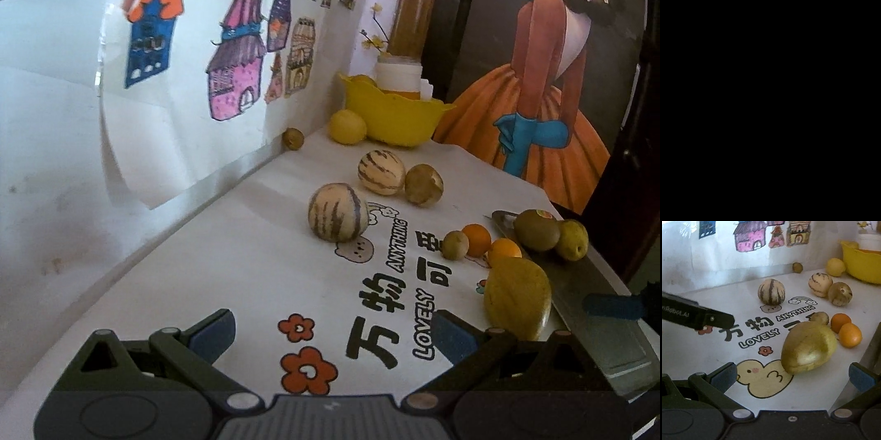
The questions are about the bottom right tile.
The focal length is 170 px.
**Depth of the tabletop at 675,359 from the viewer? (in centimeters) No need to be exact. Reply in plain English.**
The camera is separated from the tabletop at 675,359 by 18 centimeters.

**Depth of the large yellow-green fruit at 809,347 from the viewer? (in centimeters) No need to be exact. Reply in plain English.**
The camera is separated from the large yellow-green fruit at 809,347 by 17 centimeters.

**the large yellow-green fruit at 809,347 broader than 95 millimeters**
no

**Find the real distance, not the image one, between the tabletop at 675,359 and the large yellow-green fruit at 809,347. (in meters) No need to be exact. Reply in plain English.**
The tabletop at 675,359 and the large yellow-green fruit at 809,347 sit about 0.17 meters from each other.

